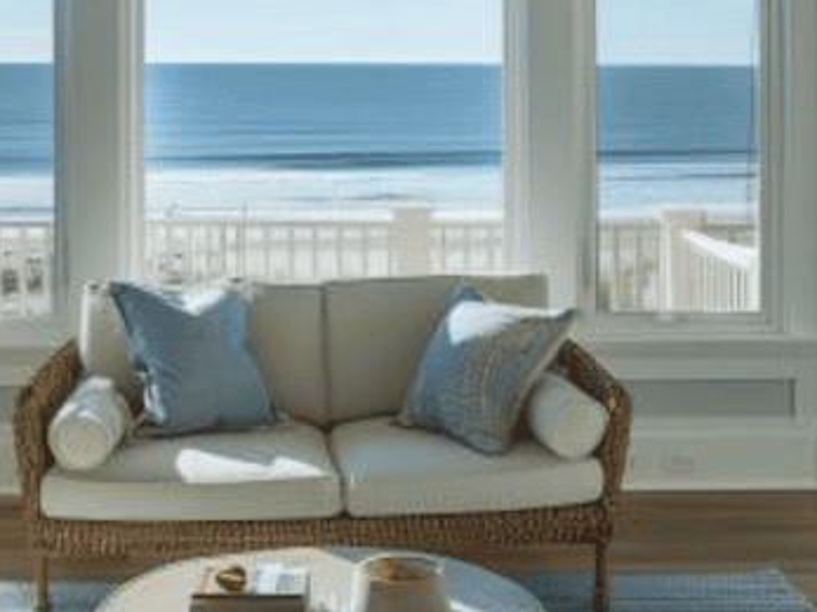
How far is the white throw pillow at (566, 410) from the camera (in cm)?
411.3
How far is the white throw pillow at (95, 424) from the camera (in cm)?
402.3
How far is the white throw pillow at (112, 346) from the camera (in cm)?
458.6
